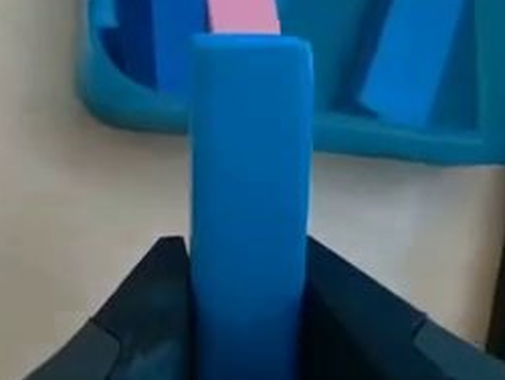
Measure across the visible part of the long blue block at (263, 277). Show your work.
Actual size ≈ 1.4 cm
Endpoints: (192, 277), (304, 277)
Size in pixels = 304 − 192 = 112 px
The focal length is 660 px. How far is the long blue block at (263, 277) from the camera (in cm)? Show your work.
Depth = focal length × actual size / size in pixels = 660 × 1.4 / 112 = 8.2 cm
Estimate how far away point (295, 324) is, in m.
0.086
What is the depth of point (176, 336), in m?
0.070
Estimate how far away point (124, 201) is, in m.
0.219
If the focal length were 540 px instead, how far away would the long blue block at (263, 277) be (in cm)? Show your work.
Depth = focal length × actual size / size in pixels = 540 × 1.4 / 112 = 6.8 cm
